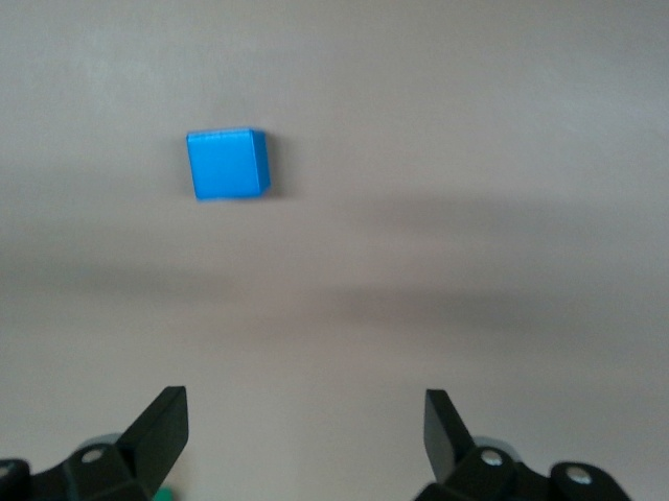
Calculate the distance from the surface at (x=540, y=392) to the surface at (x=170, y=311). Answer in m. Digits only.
0.380
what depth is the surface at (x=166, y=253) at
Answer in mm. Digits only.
365
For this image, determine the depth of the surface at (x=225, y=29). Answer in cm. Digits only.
31.2
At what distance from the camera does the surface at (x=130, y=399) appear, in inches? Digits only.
16.2
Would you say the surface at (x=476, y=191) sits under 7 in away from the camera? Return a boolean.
false
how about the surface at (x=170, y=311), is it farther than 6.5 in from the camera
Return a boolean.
true
